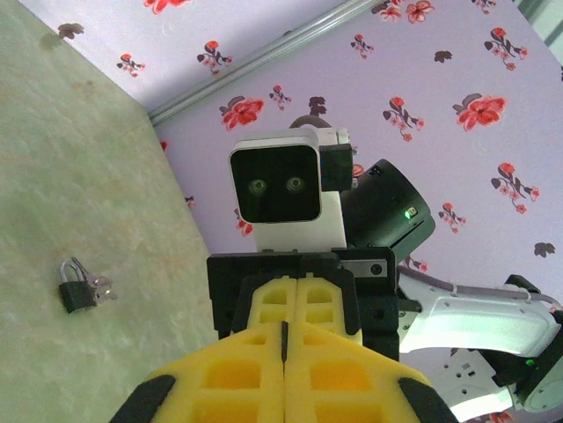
In the real scene, point (475, 249) and point (40, 178) are separated by 80.5 cm, point to point.
The depth of point (40, 178) is 37.1 cm.
Point (275, 368) sits 6.6 cm from the camera.
From the camera, point (475, 249) is more distant than point (54, 119) by 30.8 cm.
From where the picture was taken, point (251, 196) is about 16.8 cm away.
